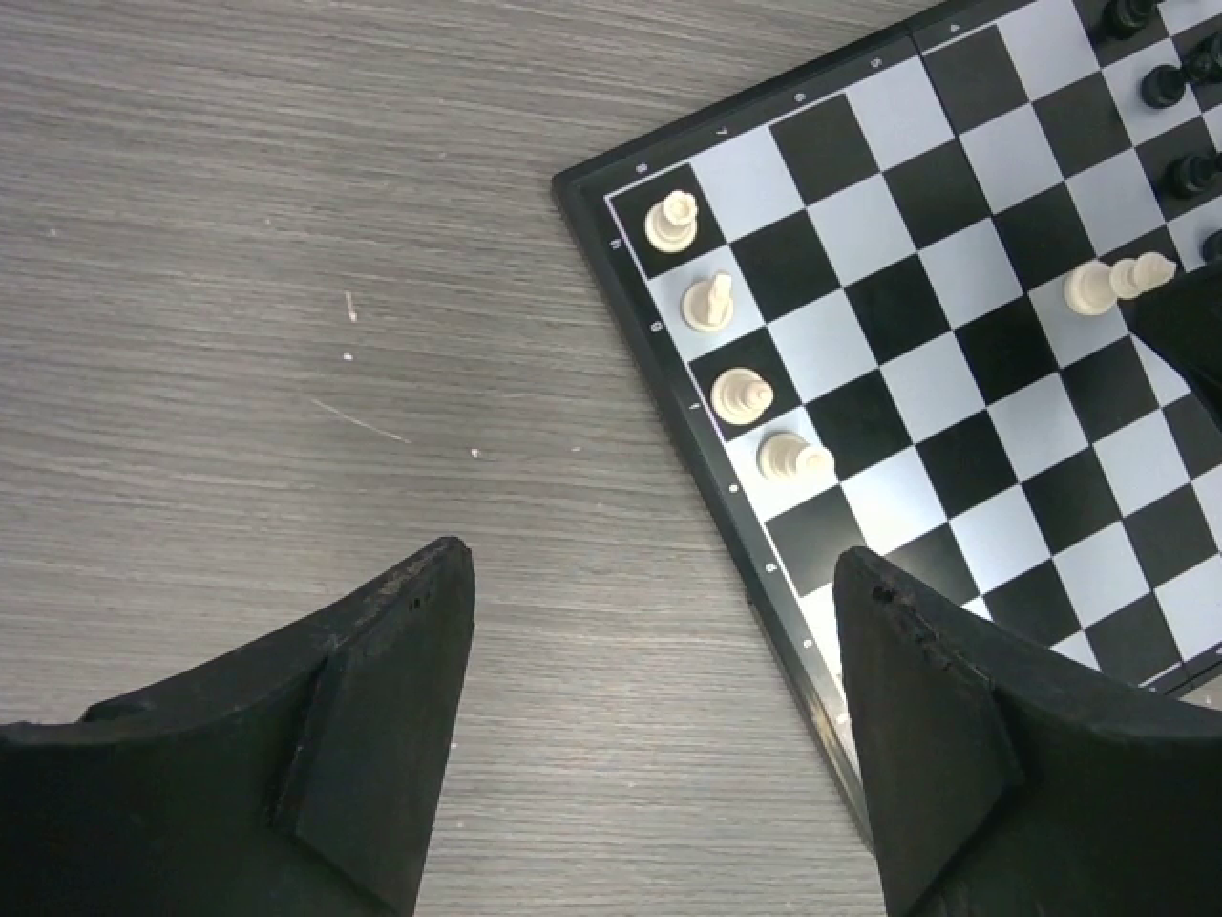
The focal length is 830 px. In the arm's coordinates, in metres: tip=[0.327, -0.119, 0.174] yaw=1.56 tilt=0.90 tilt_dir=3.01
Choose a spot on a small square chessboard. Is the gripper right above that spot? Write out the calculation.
Small square chessboard: pixel (936, 167)
Where the gripper would land: (591, 519)
Gap right in the picture ≈ 0.124 m
Gap up in the picture ≈ 0.129 m
Picture right, in the arm's axes = (cos(yaw), sin(yaw)) = (cos(1.56), sin(1.56)) = (0.011, 1.000)
Picture up, in the arm's axes = (-sin(yaw), cos(yaw)) = (-1.000, 0.011)
Move = gap right × picture right + gap up × picture up = 0.124 × (0.011, 1.000) + 0.129 × (-1.000, 0.011) = (-0.128, 0.125) m
Goal = tip + move = (0.327, -0.119) + (-0.128, 0.125) = (0.199, 0.006) m
Distance to move = √((-0.128)² + 0.125²) = 0.179 m
Lined up (within 0.02 m)? 0.179 ≥ 0.02, so no
